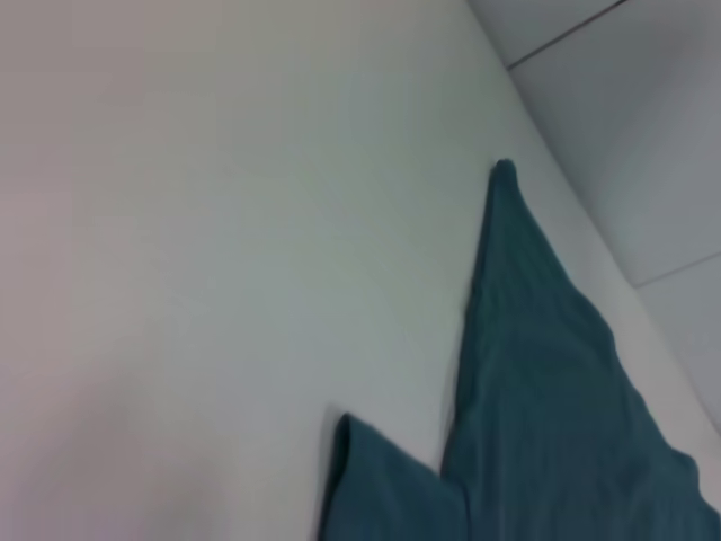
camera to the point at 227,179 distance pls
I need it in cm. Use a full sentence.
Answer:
From the viewpoint of this photo, the point at 227,179 is 27.4cm away.
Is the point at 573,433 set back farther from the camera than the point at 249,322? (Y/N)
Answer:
Y
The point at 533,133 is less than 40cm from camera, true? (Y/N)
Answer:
N
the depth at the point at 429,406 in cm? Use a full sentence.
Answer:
The point at 429,406 sits 33.8cm from the camera.
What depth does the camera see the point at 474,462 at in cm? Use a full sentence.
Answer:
In camera coordinates, the point at 474,462 has a depth of 34.1cm.
